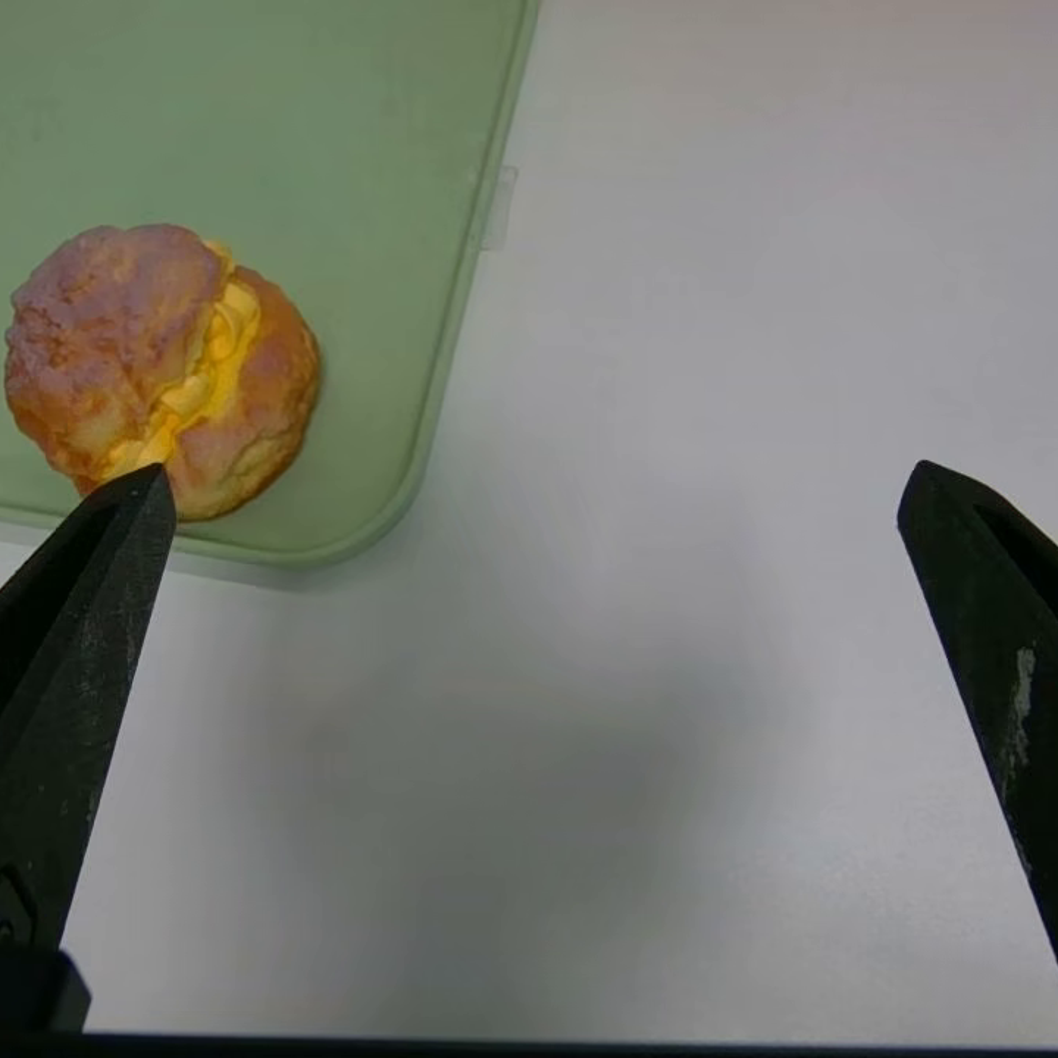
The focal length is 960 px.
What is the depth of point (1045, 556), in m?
0.094
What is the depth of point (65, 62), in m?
0.332
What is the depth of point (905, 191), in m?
0.265
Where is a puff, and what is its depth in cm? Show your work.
Position in the image: (160, 369)
Edges: (10, 327), (311, 410)
Span in pixels = sqrt((311 - 10)^2 + (410 - 327)^2) = 312 px
Physical span: about 7.5 cm
Depth = focal length * physical span / span in pixels = 960 * 7.5 / 312 = 23.1 cm
